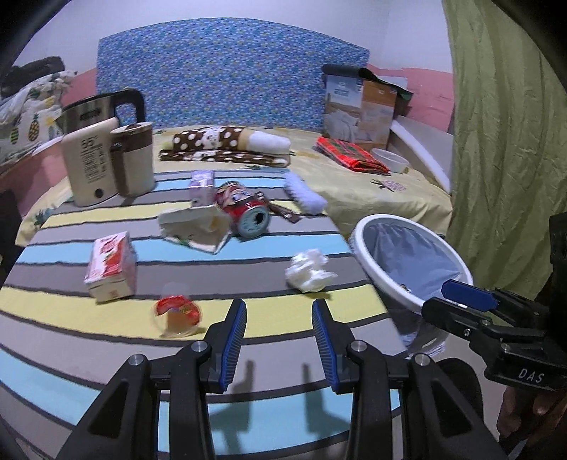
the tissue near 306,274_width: 5 centimetres.
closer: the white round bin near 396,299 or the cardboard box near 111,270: The cardboard box.
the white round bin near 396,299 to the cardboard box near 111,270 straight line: 32 centimetres.
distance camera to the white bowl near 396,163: 102 centimetres.
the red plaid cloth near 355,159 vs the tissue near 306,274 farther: The red plaid cloth.
